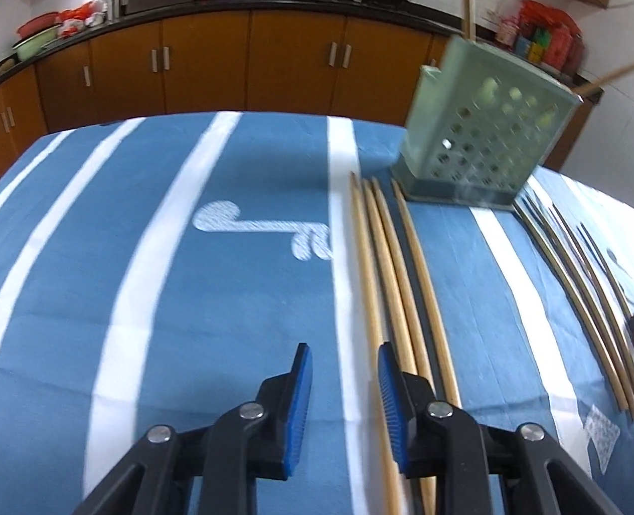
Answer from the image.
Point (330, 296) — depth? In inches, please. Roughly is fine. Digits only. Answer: 7
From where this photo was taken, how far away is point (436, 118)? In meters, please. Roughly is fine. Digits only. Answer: 0.19
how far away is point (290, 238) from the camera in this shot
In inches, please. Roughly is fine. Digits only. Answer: 8
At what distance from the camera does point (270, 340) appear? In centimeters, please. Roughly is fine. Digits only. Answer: 15
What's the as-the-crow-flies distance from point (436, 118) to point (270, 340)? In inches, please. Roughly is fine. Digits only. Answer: 7
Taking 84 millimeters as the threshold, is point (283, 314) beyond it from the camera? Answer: yes
